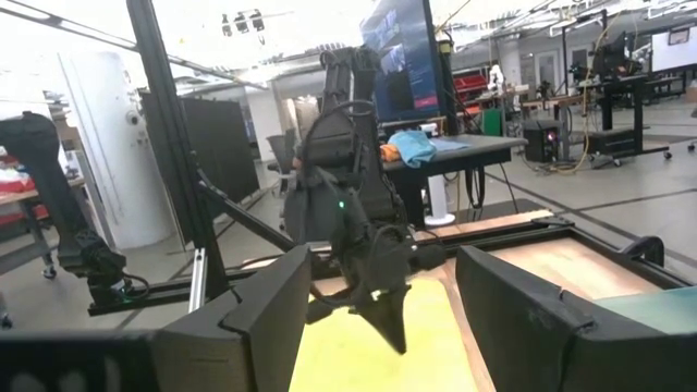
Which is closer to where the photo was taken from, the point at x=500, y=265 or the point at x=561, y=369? the point at x=561, y=369
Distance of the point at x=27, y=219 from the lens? 336cm
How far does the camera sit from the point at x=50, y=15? 341cm
